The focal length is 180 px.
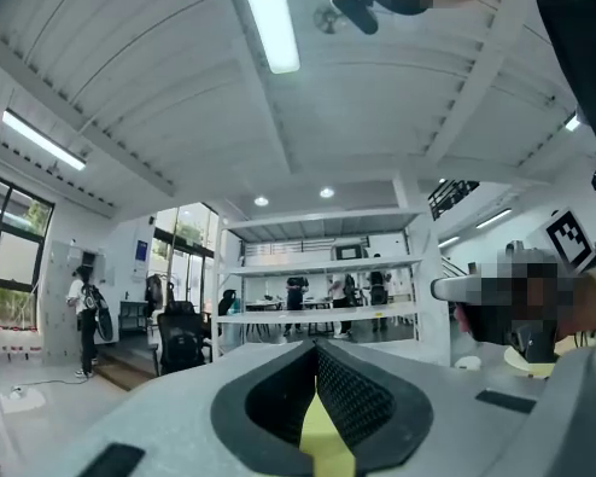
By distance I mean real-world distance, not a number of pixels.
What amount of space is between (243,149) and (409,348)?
279.6cm

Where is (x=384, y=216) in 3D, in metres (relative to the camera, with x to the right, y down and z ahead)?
(0.776, -0.204, 1.544)

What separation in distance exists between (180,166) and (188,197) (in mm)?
567

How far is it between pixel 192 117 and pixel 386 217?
2.15m

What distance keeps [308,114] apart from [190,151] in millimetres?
1468

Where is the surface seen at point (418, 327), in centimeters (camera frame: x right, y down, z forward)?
(125.9, 93.3, 156.3)

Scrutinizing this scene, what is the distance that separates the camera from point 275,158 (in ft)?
7.40

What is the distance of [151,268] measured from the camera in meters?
3.90

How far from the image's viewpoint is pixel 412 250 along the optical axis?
1812 millimetres

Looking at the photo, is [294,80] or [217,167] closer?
[294,80]

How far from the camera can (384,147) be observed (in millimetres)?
2044

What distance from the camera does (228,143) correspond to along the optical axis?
1.94 meters

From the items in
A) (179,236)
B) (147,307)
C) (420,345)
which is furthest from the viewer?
(179,236)

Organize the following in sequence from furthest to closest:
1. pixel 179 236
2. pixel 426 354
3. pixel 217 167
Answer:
pixel 179 236, pixel 217 167, pixel 426 354

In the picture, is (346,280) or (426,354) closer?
(426,354)

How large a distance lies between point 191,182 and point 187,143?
2.810 feet

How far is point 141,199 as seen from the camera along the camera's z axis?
2633mm

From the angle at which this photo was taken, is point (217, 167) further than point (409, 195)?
Yes

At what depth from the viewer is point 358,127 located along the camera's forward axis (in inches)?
70.40

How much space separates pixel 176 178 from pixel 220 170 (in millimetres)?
734

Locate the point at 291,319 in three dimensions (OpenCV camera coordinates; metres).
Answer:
(-0.055, 0.623, 1.326)

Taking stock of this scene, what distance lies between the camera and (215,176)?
2520mm

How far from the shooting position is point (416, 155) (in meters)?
2.09
